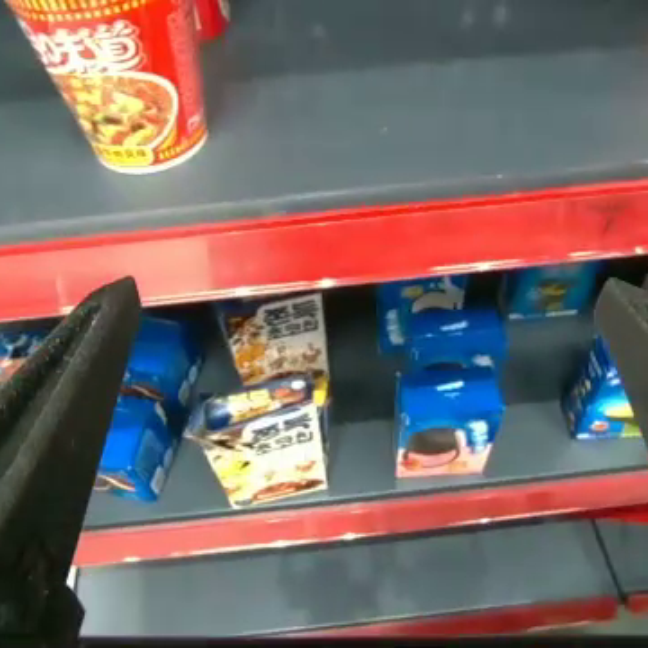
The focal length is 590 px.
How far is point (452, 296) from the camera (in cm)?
67.5
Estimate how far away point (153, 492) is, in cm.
65.5
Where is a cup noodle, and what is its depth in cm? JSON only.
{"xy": [116, 81], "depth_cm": 27.7}
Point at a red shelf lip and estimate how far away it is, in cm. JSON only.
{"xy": [341, 227], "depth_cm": 30.6}
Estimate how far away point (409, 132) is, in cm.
33.8
